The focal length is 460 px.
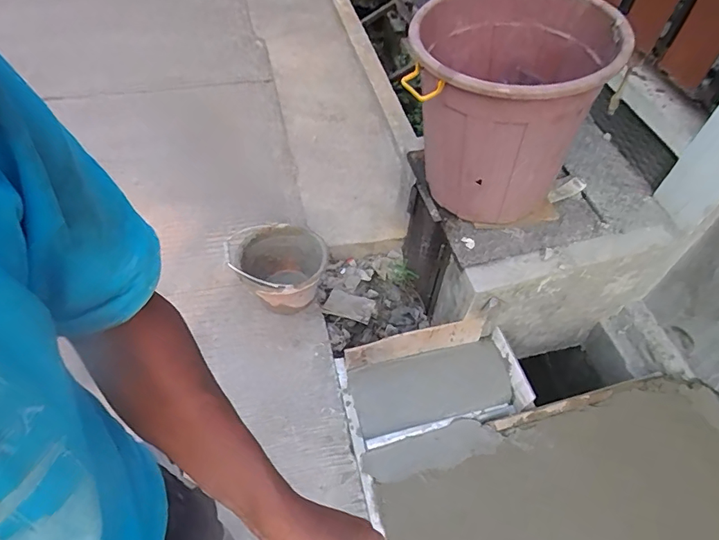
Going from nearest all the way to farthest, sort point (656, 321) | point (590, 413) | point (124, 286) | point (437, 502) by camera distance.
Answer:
1. point (124, 286)
2. point (437, 502)
3. point (590, 413)
4. point (656, 321)

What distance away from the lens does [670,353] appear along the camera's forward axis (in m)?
1.319

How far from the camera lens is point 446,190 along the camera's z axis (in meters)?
1.244

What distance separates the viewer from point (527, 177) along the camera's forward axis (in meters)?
1.128

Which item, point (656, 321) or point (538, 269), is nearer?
point (538, 269)

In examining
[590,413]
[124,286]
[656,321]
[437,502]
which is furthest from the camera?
[656,321]

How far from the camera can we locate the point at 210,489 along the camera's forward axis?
340 millimetres

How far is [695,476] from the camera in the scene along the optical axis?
1.070 m

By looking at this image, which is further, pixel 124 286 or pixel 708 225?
pixel 708 225

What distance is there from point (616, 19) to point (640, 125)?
0.353 metres

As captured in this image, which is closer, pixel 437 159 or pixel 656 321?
pixel 437 159

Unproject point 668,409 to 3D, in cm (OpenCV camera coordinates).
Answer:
(82.8, 37.4, 119.7)

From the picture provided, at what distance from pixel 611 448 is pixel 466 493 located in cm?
39.9

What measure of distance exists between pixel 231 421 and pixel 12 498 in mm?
163

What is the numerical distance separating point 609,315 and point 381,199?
2.863 feet

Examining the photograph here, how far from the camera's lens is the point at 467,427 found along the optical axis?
1220 mm

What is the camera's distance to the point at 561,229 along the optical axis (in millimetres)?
1257

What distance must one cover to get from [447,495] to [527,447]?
24.9cm

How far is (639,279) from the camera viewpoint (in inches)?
52.55

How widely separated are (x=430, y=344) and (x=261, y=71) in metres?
1.606

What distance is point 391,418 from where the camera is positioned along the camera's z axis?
1239 millimetres

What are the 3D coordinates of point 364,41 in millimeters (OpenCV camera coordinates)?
(23, -1122, 2325)

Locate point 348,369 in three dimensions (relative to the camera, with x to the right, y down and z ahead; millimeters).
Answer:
(-31, 291, 1317)
